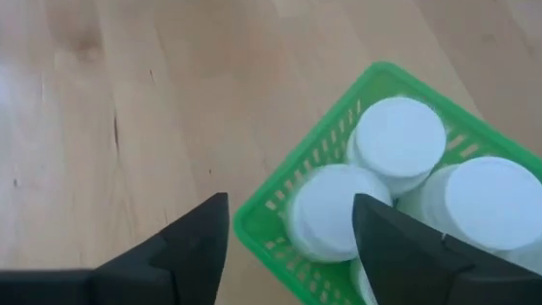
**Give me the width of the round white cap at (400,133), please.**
0.037 m

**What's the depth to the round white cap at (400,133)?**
0.133 m

